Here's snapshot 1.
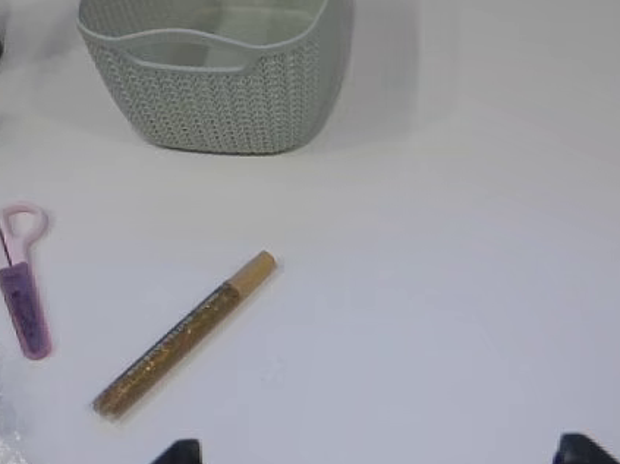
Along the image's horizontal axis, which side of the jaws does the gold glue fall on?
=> left
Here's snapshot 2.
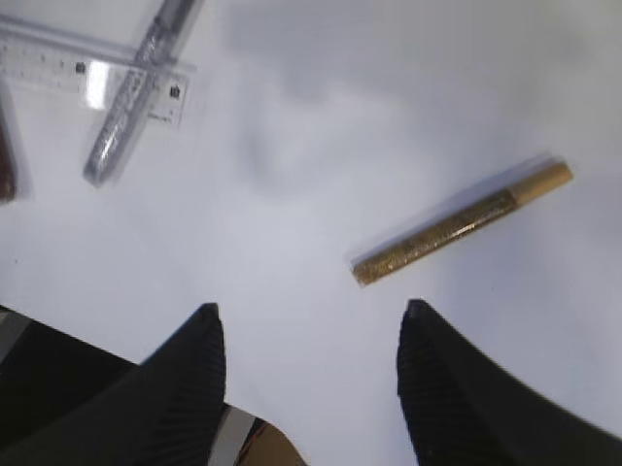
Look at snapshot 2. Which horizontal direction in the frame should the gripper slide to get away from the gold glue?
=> left
